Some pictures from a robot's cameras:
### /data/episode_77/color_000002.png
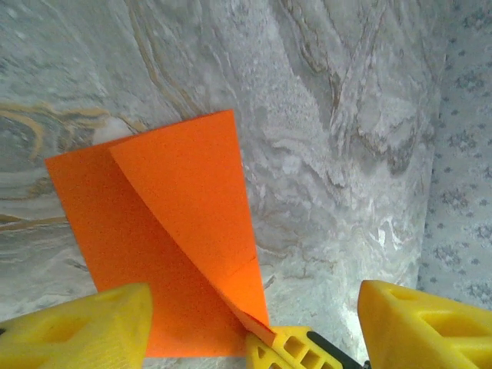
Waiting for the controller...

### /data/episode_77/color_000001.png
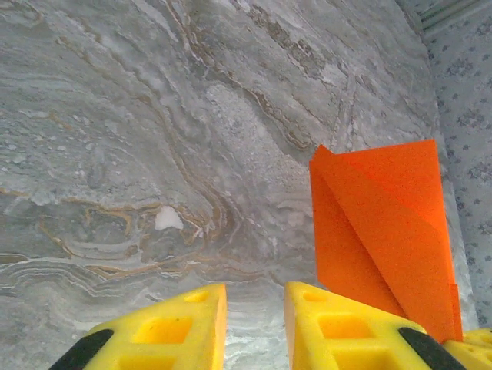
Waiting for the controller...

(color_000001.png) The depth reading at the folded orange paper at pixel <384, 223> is 21.2 cm.
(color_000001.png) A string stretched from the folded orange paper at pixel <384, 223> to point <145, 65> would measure 21.3 cm.
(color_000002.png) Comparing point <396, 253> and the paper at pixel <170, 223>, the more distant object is point <396, 253>.
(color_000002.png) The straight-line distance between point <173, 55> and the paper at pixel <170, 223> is 8.3 cm.
